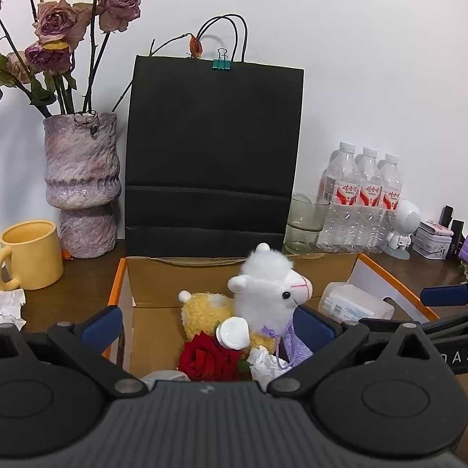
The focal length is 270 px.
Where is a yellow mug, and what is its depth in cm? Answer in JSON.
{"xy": [30, 252], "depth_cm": 31.1}
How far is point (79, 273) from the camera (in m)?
0.387
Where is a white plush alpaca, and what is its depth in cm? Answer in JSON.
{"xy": [268, 289], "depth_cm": 20.3}
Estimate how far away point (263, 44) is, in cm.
39.5
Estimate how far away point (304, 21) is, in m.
0.369
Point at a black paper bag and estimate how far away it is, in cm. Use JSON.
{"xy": [212, 153], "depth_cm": 37.6}
